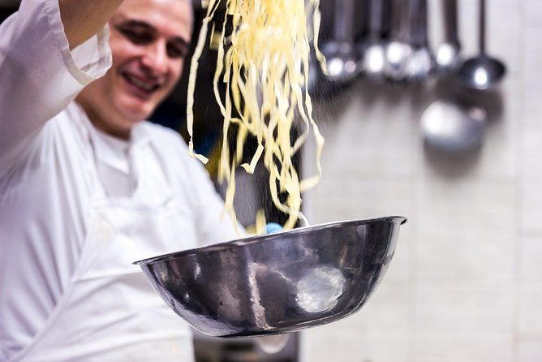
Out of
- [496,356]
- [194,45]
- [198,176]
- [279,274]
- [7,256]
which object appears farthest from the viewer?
[194,45]

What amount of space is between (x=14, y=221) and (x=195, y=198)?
48cm

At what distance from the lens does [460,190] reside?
82.4 inches

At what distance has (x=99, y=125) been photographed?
1436 mm

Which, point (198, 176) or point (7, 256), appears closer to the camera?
point (7, 256)

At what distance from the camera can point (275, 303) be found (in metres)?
0.75

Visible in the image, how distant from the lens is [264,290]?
0.75 m

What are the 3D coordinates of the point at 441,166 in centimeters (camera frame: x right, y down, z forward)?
(51, -4, 210)

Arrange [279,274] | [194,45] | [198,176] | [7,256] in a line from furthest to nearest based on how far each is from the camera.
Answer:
[194,45], [198,176], [7,256], [279,274]

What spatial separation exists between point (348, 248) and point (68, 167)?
0.70 m

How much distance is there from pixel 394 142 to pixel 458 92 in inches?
9.4

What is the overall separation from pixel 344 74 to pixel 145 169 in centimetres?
81

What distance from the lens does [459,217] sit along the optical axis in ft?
6.86

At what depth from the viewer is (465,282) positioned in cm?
207

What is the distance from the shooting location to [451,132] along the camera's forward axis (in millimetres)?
2061

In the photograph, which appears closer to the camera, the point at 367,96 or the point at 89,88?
the point at 89,88

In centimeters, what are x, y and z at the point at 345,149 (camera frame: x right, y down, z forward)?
(22, -9, 211)

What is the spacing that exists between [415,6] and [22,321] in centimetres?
141

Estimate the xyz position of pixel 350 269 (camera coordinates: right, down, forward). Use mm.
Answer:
(87, 97, 778)

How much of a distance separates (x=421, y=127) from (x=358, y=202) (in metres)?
0.29

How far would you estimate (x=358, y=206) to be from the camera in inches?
82.9

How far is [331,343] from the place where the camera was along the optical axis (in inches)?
81.7
